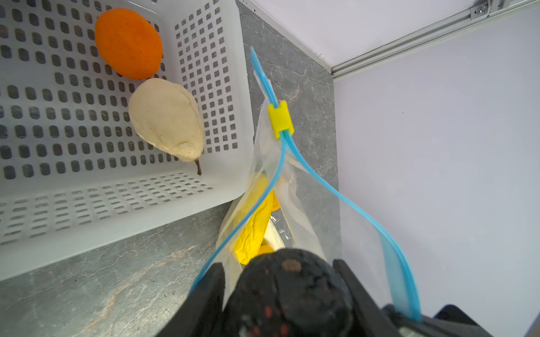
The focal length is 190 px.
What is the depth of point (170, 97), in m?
0.192
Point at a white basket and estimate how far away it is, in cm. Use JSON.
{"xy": [90, 187], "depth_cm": 18.7}
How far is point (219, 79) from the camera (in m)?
0.226
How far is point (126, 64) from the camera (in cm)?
19.2
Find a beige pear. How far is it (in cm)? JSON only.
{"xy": [164, 109], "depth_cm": 18.7}
